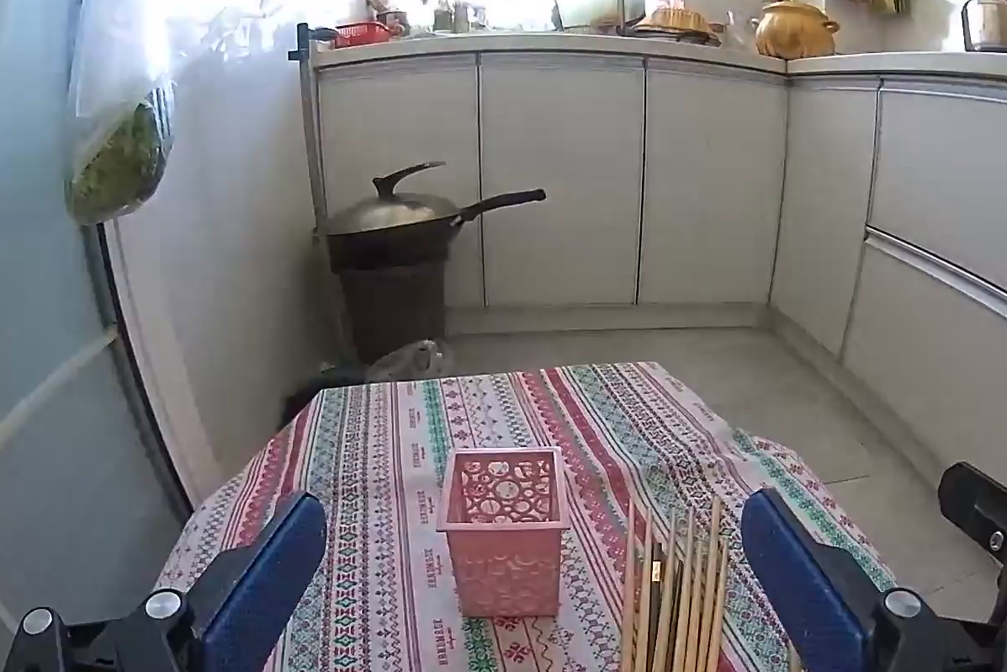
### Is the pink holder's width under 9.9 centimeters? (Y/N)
Y

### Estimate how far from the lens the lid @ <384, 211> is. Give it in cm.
The camera is 97 centimeters from the lid @ <384, 211>.

